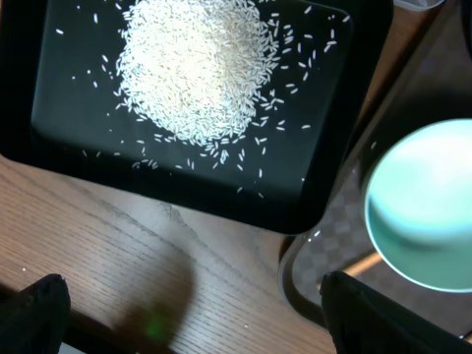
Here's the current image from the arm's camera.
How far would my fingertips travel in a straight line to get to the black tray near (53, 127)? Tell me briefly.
The distance separating the black tray near (53, 127) from the fingertips is 240 mm.

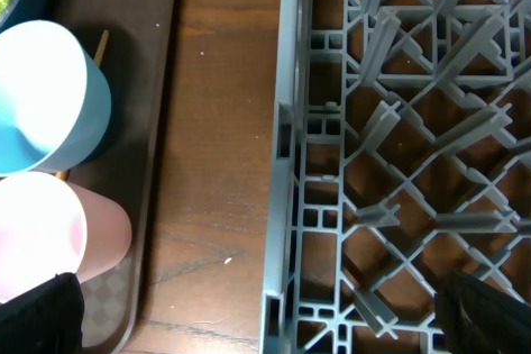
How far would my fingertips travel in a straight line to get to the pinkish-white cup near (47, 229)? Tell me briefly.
The distance separating the pinkish-white cup near (47, 229) from the fingertips is 222 mm.

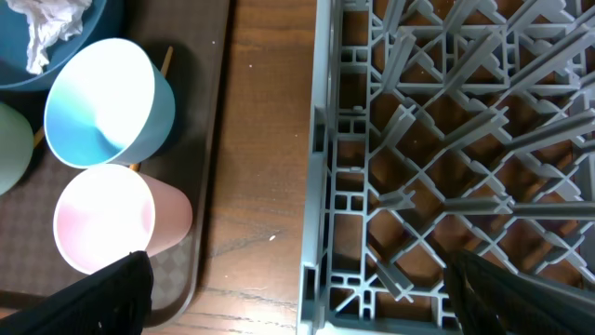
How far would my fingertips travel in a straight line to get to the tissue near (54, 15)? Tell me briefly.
The distance separating the tissue near (54, 15) from the fingertips is 380 mm.

